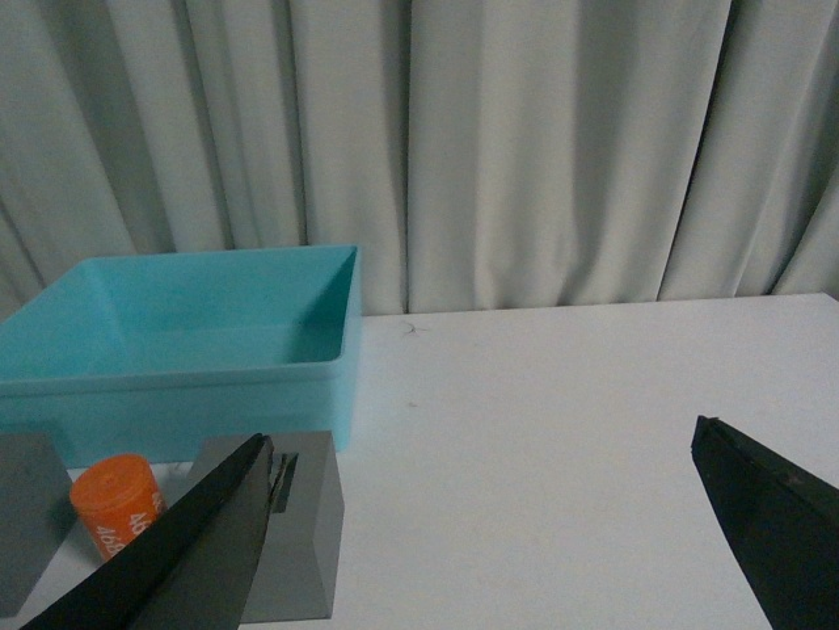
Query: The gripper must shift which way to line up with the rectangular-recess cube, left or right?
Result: left
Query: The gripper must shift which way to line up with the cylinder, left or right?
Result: left
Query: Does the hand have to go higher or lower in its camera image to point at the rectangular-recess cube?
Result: down
